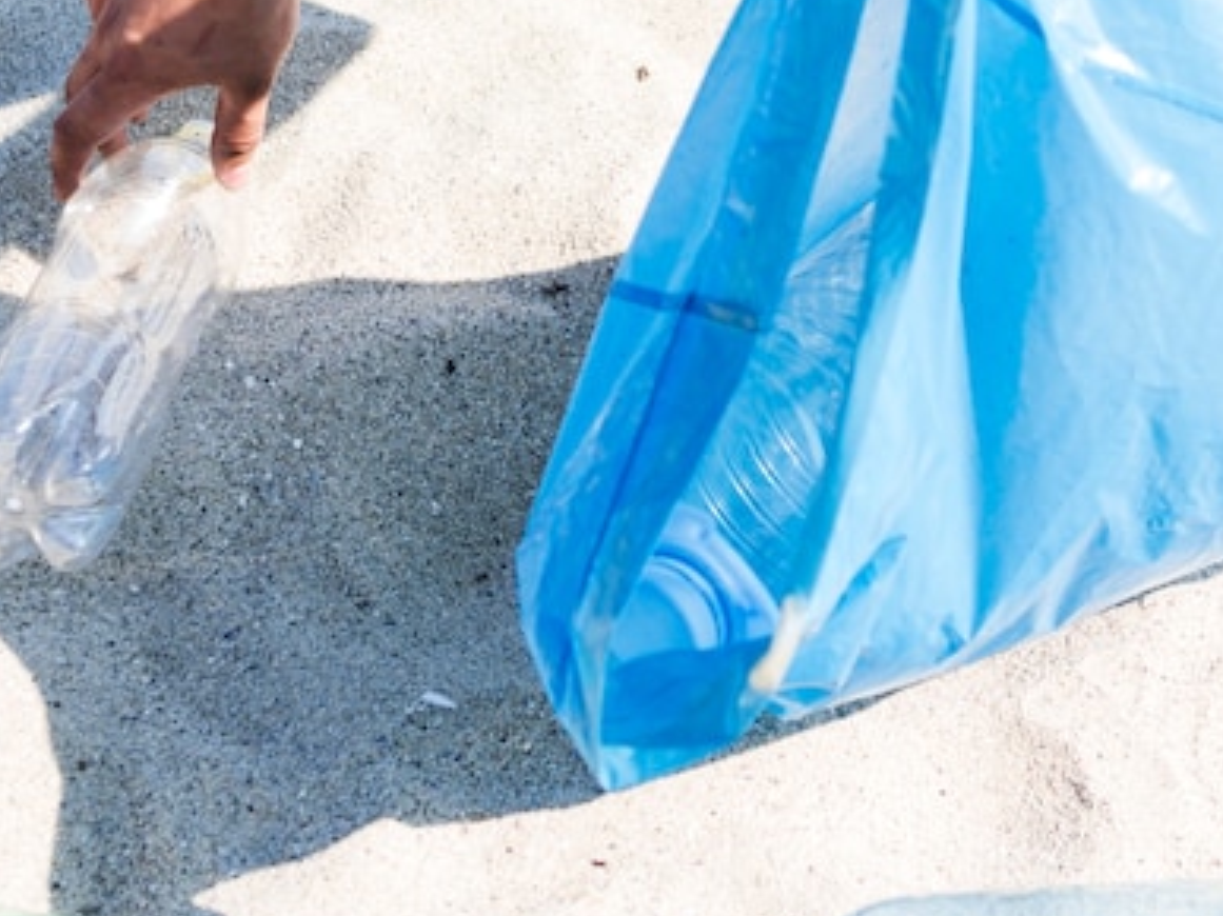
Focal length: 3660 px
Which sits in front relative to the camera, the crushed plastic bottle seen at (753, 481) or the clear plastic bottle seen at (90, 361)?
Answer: I'd say the crushed plastic bottle.
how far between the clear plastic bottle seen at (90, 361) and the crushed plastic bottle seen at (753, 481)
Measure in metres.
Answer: About 0.40 metres.
